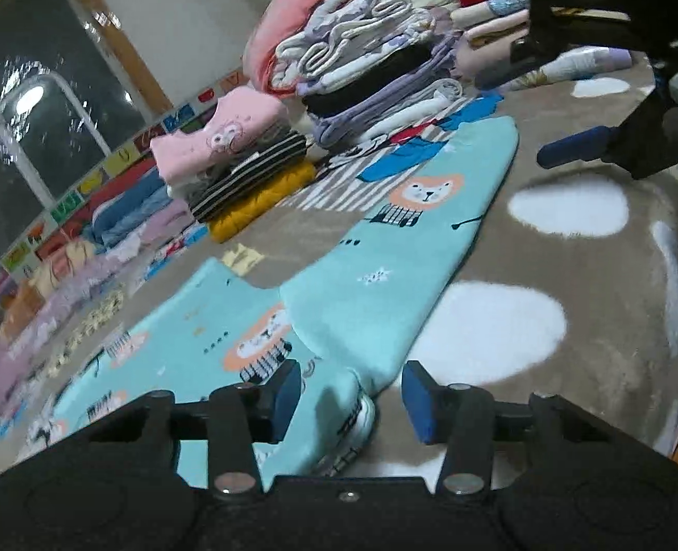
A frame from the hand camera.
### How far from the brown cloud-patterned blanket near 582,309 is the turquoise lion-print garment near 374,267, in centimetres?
13.3 cm

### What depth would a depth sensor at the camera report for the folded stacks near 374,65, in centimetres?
53.1 cm

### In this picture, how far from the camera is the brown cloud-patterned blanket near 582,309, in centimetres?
15.0 cm

